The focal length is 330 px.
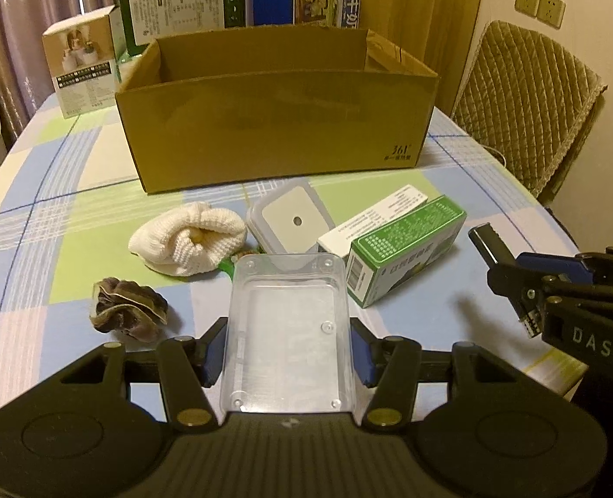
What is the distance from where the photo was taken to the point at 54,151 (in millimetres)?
386

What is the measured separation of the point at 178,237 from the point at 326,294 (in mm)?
144

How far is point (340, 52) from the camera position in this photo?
44.3cm

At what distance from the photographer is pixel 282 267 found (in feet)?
0.513

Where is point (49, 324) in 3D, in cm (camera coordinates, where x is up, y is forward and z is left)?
(-6.9, 21.9, 22.9)

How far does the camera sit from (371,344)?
0.109 metres

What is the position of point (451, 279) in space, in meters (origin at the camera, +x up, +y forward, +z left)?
(-0.029, 0.284, -0.137)

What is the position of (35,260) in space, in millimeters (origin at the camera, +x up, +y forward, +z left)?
(-13, 260, 291)

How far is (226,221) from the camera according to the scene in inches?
9.95

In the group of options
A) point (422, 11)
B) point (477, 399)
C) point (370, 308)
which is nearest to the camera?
point (477, 399)

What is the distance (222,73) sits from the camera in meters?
0.431

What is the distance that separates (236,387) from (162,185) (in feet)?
0.912

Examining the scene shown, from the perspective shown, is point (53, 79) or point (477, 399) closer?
point (477, 399)

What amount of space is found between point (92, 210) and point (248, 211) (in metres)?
0.210

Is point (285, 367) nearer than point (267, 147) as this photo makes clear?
Yes

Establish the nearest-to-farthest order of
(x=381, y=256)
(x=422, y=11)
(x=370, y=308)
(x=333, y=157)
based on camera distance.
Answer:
(x=381, y=256)
(x=370, y=308)
(x=333, y=157)
(x=422, y=11)

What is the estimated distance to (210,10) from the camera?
395mm

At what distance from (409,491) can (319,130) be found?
32.5 centimetres

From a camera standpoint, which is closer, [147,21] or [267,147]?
[267,147]

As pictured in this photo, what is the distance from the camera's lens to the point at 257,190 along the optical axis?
34.8 cm

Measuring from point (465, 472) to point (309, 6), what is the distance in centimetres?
65.2

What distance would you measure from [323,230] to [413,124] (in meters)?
0.176

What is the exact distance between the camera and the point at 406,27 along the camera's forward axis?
0.734 meters
